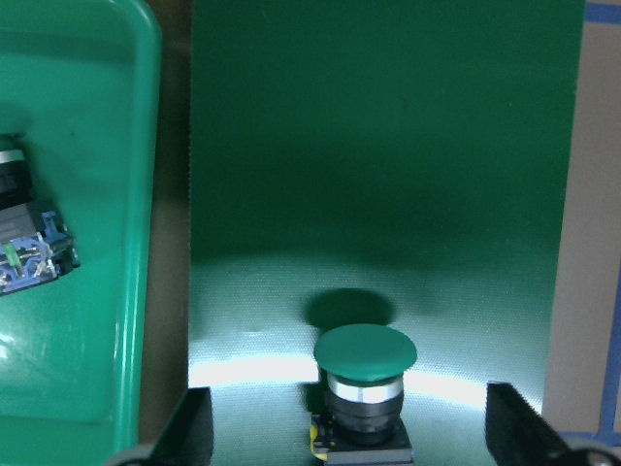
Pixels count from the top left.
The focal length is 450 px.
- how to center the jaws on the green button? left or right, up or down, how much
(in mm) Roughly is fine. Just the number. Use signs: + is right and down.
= +6, -13
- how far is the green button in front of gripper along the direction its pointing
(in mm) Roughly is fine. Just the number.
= 9
